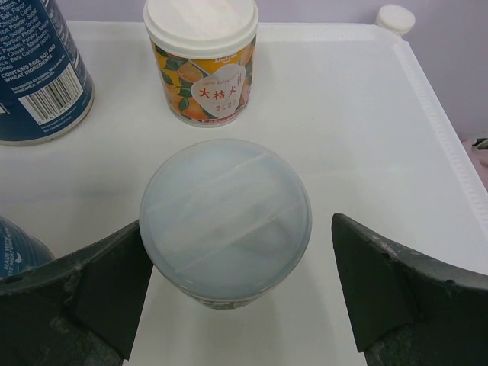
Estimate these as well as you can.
Q: if the hand moves 100 millimetres straight ahead, does it still fall short of the small white-topped can at x=202, y=38
Answer in JSON.
A: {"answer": false}
Q: Sighting down the gripper, is the small white-topped can at x=202, y=38 within 40 millimetres of that line? Answer in JSON.
A: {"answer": false}
Q: Quick check: fingertips to the tall blue-label can at x=46, y=84, along the approach axis, how far? In millimeters, please. Answer in JSON.
A: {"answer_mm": 75}
Q: With respect to the gripper, is the tall blue-label can at x=46, y=84 located on the left or on the right? Answer in JSON.
A: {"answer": "left"}
